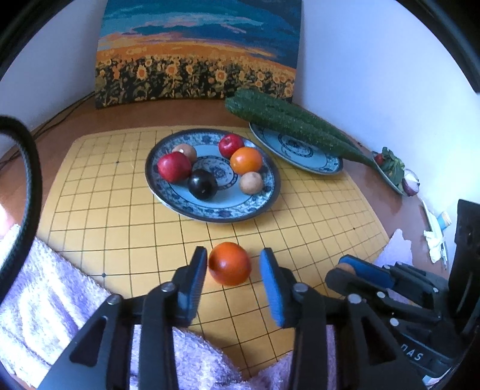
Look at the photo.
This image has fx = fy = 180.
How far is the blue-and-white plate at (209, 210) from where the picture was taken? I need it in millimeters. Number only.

167

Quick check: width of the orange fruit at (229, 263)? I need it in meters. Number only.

0.030

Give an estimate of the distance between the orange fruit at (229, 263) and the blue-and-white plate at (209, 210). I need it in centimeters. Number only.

6.3

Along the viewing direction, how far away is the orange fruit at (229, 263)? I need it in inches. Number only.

4.6

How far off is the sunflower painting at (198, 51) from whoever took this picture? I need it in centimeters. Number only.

28.2

